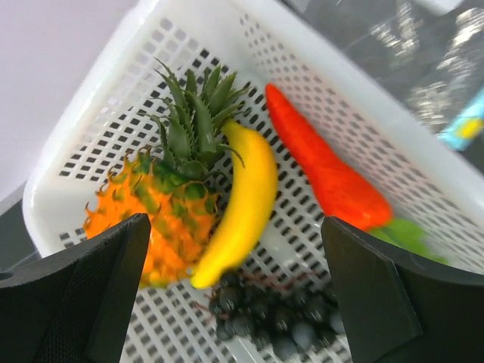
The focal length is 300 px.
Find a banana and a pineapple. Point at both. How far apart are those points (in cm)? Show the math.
Banana: pixel (237, 234), depth ≈ 25.1 cm
Pineapple: pixel (167, 188), depth ≈ 22.3 cm
Difference across the image ≈ 6.5 cm
Depth difference = 25.1 - 22.3 = 2.8 cm
Distance = √(difference across the image² + depth difference²) = √(6.5² + 2.8²) = 7.1 cm
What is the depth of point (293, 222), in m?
0.266
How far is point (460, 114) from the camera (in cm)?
20.9
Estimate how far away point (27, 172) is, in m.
0.433
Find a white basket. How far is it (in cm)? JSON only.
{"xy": [252, 35], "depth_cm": 19.7}
